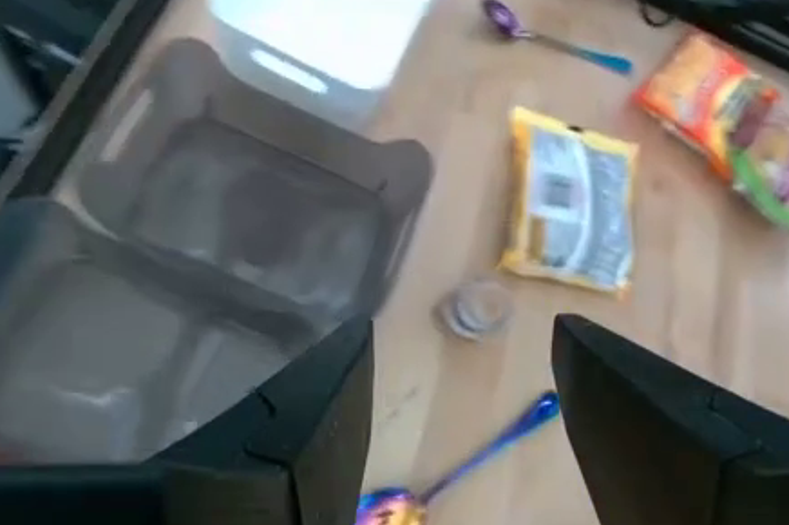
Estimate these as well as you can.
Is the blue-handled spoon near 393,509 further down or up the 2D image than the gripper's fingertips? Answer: Down.
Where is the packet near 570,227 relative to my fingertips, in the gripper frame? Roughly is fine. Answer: 0.12 m right; 0.10 m down; 0.34 m forward.
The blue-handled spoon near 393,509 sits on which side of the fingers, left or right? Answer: Left.
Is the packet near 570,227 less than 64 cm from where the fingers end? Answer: Yes.
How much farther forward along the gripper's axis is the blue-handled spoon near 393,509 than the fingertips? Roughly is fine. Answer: 0.20 m.
